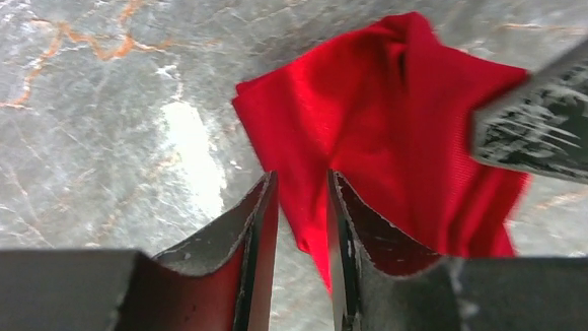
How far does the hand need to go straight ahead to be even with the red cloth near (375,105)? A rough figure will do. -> Roughly 37 mm ahead of the tips.
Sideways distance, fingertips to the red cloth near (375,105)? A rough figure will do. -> My estimate is 32 mm right.
